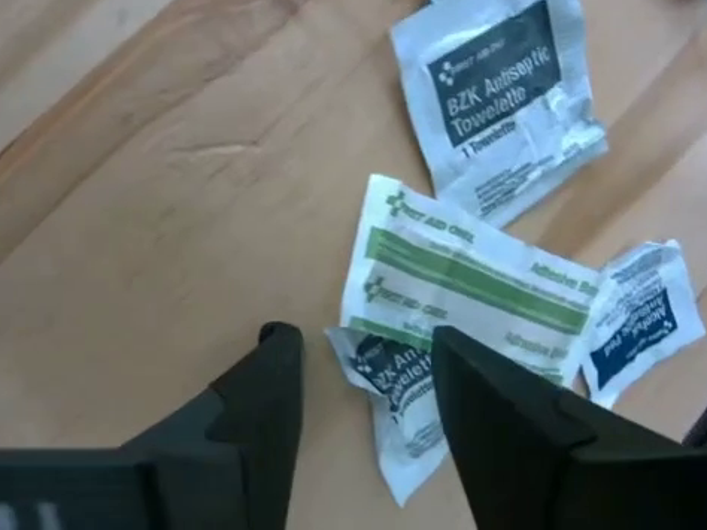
[request] If the camera were centred on the blue-marked sachet near 391,384 and should pan to centre the white sachet near 501,85, which pan direction would be an error, right or left?
[reply] Left
[request] Does the white sachet near 501,85 come after or before the image centre in a right-to-left scan?
[reply] Before
[request] The green-striped strip would end up on which side, left or right, if the picture were turned through 180°?
[reply] Left
